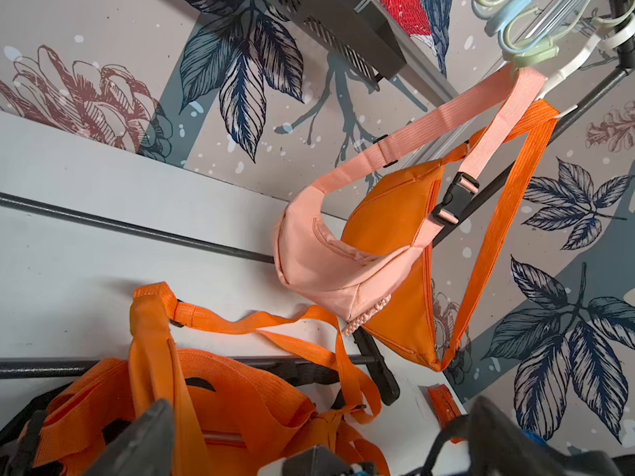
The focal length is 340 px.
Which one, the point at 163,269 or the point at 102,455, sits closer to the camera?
the point at 102,455

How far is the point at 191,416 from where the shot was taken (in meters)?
0.27

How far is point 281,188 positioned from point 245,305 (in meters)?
0.39

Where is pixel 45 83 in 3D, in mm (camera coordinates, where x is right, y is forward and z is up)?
(-402, 495, 215)

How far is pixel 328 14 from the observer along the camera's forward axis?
1.408 feet

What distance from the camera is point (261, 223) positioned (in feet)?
2.31

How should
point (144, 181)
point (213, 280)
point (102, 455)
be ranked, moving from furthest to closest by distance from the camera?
point (144, 181)
point (213, 280)
point (102, 455)

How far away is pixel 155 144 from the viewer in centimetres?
63.3

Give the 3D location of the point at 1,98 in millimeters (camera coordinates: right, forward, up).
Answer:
(-456, 486, 189)

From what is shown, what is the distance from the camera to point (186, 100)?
603mm

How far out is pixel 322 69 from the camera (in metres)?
0.67

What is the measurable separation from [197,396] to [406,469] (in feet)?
1.12

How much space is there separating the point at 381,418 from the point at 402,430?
0.147 ft

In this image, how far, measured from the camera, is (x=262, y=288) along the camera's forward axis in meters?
0.58

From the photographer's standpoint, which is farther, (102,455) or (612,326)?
(612,326)

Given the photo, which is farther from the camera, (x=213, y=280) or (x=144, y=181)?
(x=144, y=181)

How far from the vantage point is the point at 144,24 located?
49.7cm

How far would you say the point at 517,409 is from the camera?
724mm

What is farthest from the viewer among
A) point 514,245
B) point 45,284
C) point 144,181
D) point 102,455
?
point 514,245

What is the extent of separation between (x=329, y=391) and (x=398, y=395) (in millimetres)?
145

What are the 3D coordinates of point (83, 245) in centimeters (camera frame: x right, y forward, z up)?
(-28.3, 41.7, -0.8)

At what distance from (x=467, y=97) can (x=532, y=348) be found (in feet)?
1.79

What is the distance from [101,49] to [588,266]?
905 mm
